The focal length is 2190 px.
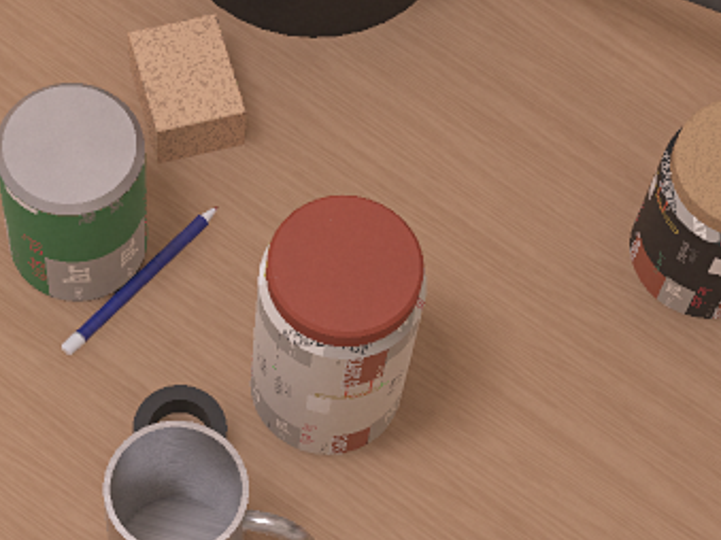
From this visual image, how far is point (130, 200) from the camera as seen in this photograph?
1.080m

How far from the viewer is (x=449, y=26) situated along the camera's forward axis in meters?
1.244

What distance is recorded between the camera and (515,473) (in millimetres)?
1132

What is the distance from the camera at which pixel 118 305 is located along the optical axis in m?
1.148

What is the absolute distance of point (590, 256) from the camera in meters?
1.189

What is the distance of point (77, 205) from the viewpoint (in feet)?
3.468

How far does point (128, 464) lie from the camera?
1.035m

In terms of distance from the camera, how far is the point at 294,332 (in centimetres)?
100.9

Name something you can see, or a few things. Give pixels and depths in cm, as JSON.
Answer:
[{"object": "can", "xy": [73, 190], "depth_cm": 106.0}, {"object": "mug", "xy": [188, 509], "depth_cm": 110.6}]
